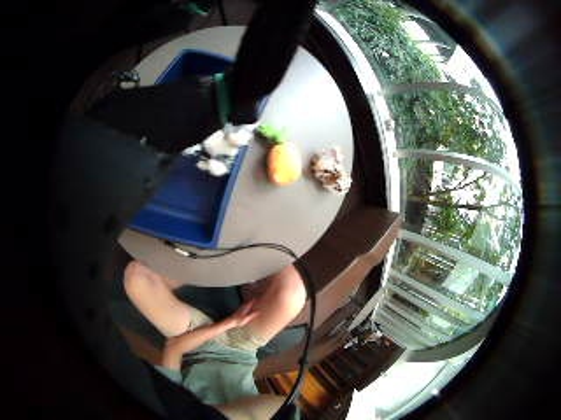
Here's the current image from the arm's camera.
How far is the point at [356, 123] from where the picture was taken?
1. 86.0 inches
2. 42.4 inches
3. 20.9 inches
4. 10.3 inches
2
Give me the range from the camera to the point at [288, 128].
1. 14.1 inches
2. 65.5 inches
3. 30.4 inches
1
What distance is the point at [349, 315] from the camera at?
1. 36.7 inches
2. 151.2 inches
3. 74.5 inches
3
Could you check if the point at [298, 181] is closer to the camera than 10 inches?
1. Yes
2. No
2
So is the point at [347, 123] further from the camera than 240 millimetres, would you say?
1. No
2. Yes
2
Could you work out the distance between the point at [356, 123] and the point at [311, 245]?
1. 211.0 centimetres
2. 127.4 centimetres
2
